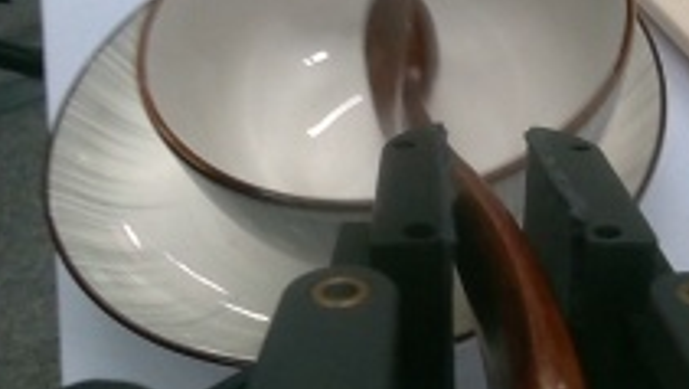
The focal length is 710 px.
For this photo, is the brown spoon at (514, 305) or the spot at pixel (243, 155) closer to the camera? the brown spoon at (514, 305)
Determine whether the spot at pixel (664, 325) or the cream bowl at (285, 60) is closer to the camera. the spot at pixel (664, 325)
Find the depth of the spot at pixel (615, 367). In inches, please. around 3.2 inches
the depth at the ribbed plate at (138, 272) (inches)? around 7.8 inches
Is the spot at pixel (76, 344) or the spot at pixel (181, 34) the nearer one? the spot at pixel (181, 34)
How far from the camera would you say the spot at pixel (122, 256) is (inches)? around 7.9 inches
